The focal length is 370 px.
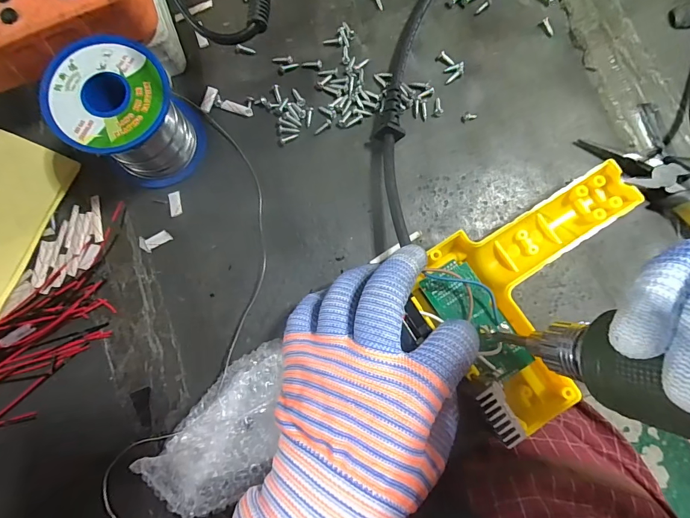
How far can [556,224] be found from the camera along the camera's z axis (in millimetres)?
234

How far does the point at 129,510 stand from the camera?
227mm

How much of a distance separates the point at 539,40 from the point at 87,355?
1.280 ft

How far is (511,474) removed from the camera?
257mm

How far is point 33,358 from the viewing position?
0.244 m

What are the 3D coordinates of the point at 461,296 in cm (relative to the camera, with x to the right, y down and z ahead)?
(7.3, 2.3, 23.1)

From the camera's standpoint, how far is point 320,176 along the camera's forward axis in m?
0.260

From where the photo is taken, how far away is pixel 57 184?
0.829 feet

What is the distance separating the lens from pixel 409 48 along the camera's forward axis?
26.8 cm

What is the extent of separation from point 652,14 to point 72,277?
466 millimetres

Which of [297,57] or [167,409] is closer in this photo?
[167,409]

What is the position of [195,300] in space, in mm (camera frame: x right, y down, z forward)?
(-99, 27, 245)

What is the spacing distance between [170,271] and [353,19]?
8.94 inches

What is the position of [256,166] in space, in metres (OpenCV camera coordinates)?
(-0.062, -0.065, 0.259)

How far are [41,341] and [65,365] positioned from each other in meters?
0.023

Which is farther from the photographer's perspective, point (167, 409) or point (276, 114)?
point (276, 114)

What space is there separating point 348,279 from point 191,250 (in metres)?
0.117

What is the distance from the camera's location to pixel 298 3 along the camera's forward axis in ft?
0.920

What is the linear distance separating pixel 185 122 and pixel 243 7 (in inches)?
4.01

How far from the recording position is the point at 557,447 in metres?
0.283
